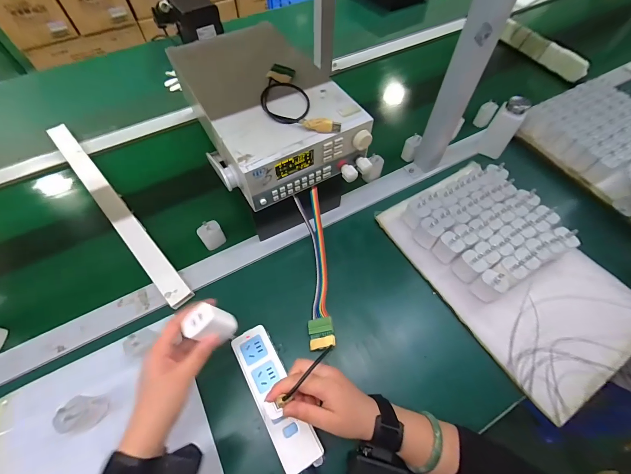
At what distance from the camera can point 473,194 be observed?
0.54 m

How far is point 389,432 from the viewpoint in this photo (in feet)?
1.14

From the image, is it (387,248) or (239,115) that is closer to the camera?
(239,115)

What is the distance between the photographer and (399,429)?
1.146ft

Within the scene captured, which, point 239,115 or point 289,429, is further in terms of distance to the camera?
point 239,115

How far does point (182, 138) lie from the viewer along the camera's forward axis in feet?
2.46

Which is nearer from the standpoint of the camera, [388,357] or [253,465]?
[253,465]

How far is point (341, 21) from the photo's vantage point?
43.34 inches

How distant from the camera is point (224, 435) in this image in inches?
16.21

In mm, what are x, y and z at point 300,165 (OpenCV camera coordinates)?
(-23, -107, 437)

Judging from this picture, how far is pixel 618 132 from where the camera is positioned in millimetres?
632

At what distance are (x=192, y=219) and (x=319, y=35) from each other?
593 mm

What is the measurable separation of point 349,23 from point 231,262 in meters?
1.04

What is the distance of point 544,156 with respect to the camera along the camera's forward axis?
0.67 metres

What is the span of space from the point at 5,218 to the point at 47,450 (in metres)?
0.83

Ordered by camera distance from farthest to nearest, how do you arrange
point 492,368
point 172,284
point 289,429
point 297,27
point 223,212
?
point 297,27 > point 223,212 > point 172,284 > point 492,368 > point 289,429

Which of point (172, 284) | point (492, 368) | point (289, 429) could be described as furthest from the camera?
point (172, 284)

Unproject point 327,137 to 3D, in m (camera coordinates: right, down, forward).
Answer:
(0.018, -0.143, 0.423)

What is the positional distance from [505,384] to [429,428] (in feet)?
0.49

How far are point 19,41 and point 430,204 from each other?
7.182ft

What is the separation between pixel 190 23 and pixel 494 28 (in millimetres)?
737

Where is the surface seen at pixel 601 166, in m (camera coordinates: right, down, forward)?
(0.582, -0.143, 0.595)

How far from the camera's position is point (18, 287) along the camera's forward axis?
2.728 feet
